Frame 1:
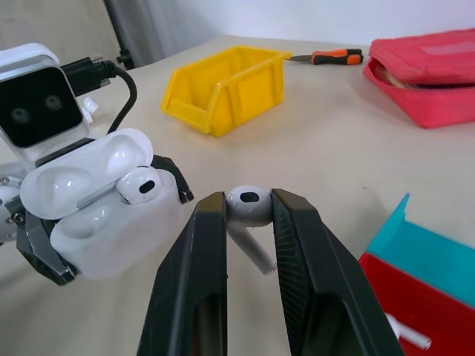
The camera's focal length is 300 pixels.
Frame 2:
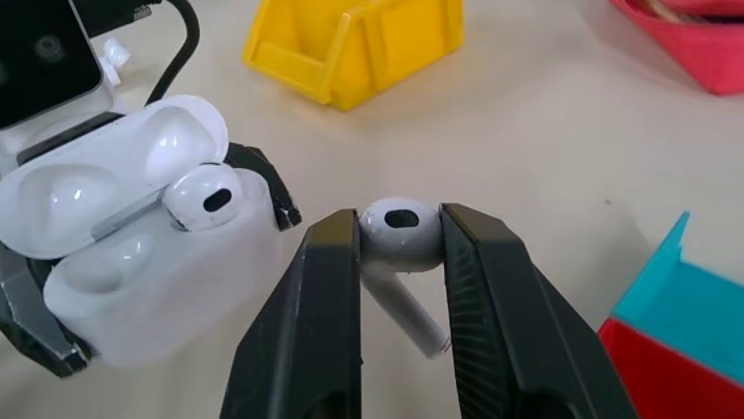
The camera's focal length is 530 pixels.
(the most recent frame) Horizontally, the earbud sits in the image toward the left.
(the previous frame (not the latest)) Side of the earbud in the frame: left.
